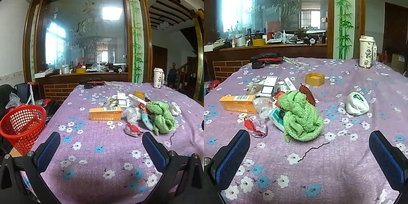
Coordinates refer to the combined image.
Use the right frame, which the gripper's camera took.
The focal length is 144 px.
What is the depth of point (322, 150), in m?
0.252
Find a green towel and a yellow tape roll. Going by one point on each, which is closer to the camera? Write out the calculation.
Green towel: pixel (301, 115), depth ≈ 26.2 cm
Yellow tape roll: pixel (314, 79), depth ≈ 53.0 cm
Compare the depths: 26.2 < 53.0
Closer to the camera: green towel
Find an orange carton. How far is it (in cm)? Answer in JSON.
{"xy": [238, 103], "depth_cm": 34.1}
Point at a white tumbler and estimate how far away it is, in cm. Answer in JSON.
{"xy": [366, 51], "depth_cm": 74.6}
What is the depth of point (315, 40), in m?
1.039
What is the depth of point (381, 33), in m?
3.942
